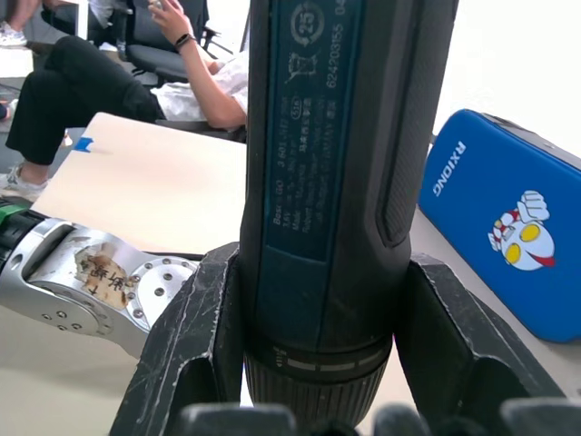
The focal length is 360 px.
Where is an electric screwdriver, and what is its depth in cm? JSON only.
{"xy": [341, 115], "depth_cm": 5.7}
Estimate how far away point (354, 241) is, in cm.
6.4
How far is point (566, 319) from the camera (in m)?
0.414
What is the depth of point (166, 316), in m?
0.063
